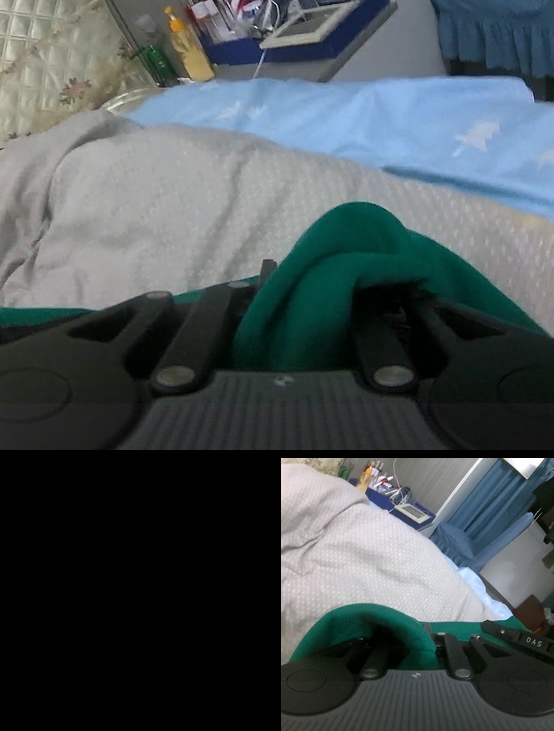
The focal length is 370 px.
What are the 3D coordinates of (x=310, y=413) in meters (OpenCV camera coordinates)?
(0.005, 0.029, 0.052)

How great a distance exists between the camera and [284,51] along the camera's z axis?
0.678 meters

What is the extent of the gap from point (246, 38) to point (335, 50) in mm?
223

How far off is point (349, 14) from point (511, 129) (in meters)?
0.602

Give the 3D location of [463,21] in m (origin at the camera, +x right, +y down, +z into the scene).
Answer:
(0.534, -0.562, 0.842)

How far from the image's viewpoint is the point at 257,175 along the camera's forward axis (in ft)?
0.733

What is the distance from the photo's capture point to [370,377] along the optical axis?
0.190 ft

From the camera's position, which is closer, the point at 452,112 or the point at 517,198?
the point at 517,198

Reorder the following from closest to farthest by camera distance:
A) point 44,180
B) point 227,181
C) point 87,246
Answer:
point 227,181, point 87,246, point 44,180

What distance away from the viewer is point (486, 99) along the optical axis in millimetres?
264

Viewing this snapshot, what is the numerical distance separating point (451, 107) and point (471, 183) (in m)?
0.108

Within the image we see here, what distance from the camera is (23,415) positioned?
0.043m

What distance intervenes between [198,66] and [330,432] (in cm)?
84.9

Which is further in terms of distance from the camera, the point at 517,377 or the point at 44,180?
the point at 44,180

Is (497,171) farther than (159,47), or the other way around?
(159,47)

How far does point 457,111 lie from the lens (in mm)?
261

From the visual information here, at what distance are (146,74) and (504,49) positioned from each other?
3.124 feet

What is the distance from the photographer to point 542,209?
161 millimetres

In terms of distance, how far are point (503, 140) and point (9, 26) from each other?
33.47 inches

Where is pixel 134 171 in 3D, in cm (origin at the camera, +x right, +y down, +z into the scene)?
(-11.2, -3.9, 27.4)

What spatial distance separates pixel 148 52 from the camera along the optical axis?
32.07 inches

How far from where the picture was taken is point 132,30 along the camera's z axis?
77.5 cm

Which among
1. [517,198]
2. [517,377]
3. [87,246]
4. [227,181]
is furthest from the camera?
[87,246]
